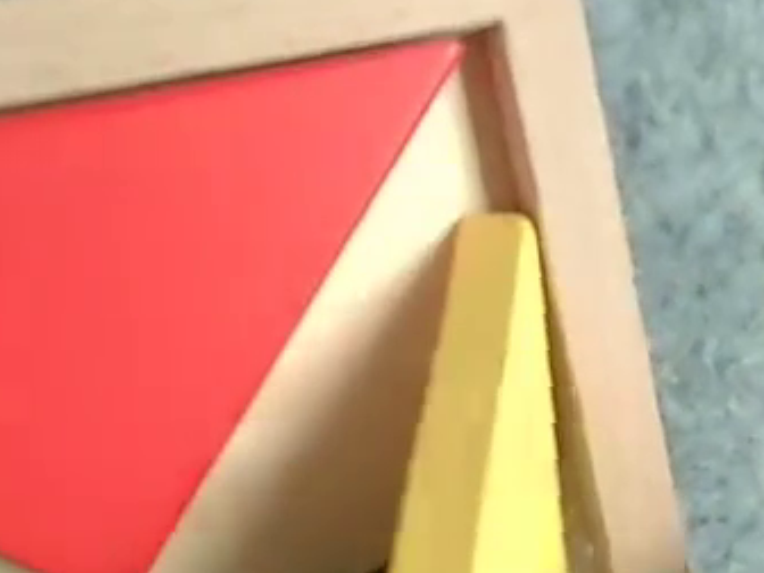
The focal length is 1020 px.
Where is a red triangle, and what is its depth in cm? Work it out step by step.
Location: (73, 319)
Endpoints: (93, 100), (167, 540)
Size in pixels = √((167 - 93)² + (540 - 100)²) = 446 px
Actual size ≈ 4.3 cm
Distance from the camera = focal length · actual size / size in pixels = 1020 · 4.3 / 446 = 9.8 cm
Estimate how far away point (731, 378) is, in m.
0.133
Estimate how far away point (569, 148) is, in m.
0.112
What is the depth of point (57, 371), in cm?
9.8
